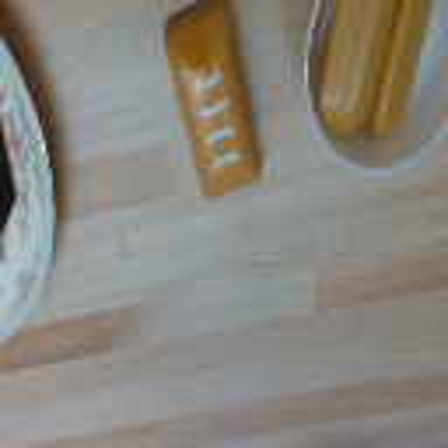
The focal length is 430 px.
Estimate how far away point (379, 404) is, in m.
0.435
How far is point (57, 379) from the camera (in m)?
0.429
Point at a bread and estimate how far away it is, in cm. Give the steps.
Position in the image: (215, 96)
Edge pixels: (180, 105), (245, 91)
Span in the image = sqrt((245 - 180)**2 + (105 - 91)**2) = 66 px
True span ~ 4.8 cm
Distance = focal length * true span / span in the image = 430 * 4.8 / 66 = 31.3 cm
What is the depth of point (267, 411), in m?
0.442
